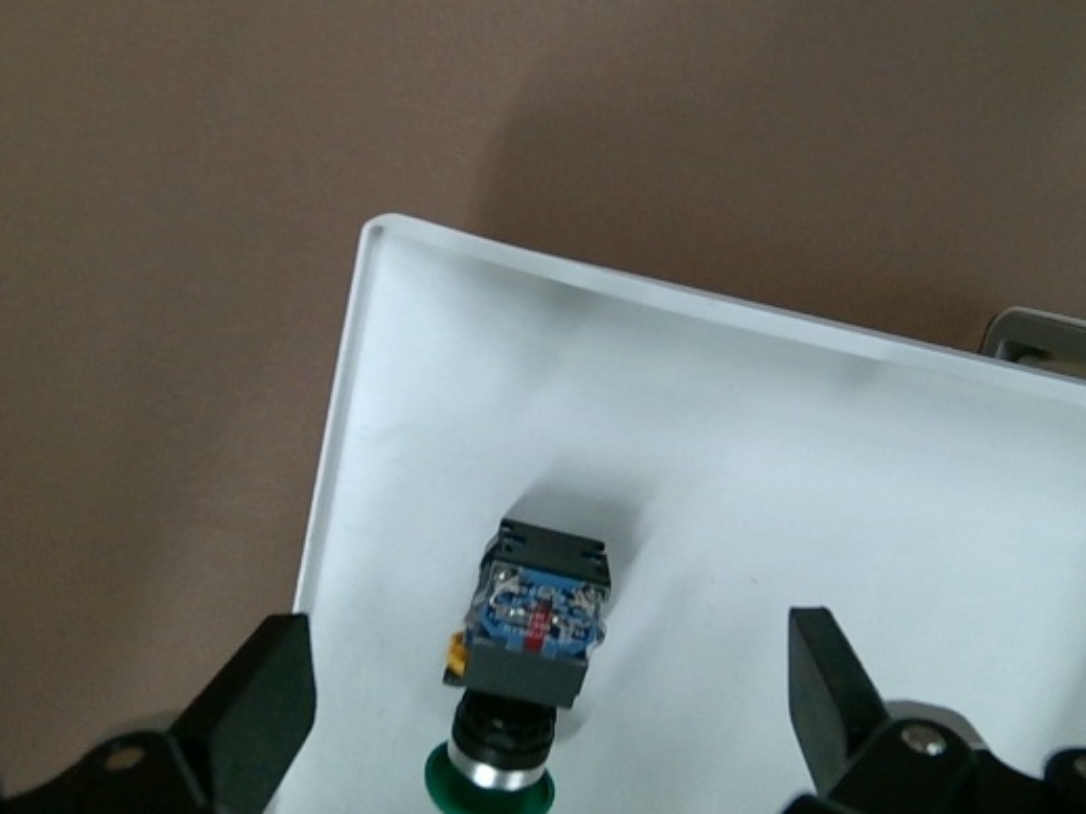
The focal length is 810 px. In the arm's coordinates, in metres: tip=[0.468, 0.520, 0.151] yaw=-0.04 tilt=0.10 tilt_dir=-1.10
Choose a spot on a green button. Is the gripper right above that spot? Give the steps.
Green button: at (522, 662)
Going straight down, the gripper lands at: (551, 477)
Gap right in the image ≈ -0.009 m
Gap up in the image ≈ -0.041 m
Image right, in the arm's axes = (cos(yaw), sin(yaw)) = (cos(-0.04), sin(-0.04)) = (0.999, -0.040)
Image up, in the arm's axes = (-sin(yaw), cos(yaw)) = (0.040, 0.999)
Move = gap right × image right + gap up × image up = -0.009 × (0.999, -0.040) + (-0.041) × (0.040, 0.999) = (-0.011, -0.041) m
Target = tip + move = (0.468, 0.520) + (-0.011, -0.041) = (0.457, 0.479) m
Length of the move = √((-0.011)² + (-0.041)²) = 0.042 m
Lined up (within 0.02 m)? 0.042 ≥ 0.02, so no
